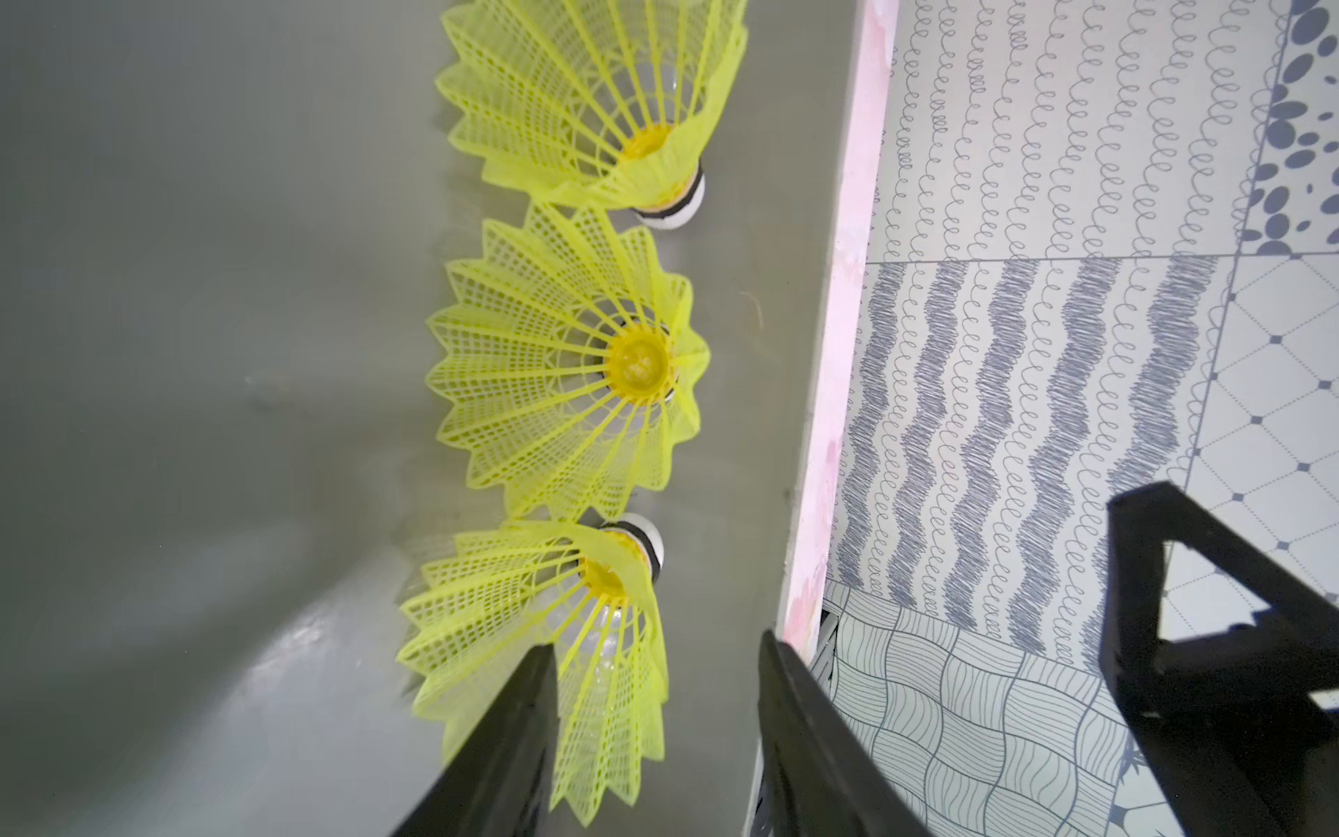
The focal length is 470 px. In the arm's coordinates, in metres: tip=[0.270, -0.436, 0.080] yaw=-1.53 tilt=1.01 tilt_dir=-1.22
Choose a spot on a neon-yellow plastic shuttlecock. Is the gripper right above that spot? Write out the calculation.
Neon-yellow plastic shuttlecock: pixel (574, 364)
Going straight down, the gripper lands at: (484, 584)
Gap right in the image ≈ 0.032 m
Gap up in the image ≈ 0.053 m
Image right, in the arm's axes = (cos(yaw), sin(yaw)) = (cos(-1.53), sin(-1.53)) = (0.041, -0.999)
Image up, in the arm's axes = (-sin(yaw), cos(yaw)) = (0.999, 0.041)
Move = gap right × image right + gap up × image up = 0.032 × (0.041, -0.999) + 0.053 × (0.999, 0.041) = (0.054, -0.030) m
New position = tip + move = (0.270, -0.436) + (0.054, -0.030) = (0.324, -0.466) m
Distance to move = √(0.054² + (-0.030)²) = 0.062 m
Lined up (within 0.02 m)? 0.062 ≥ 0.02, so no
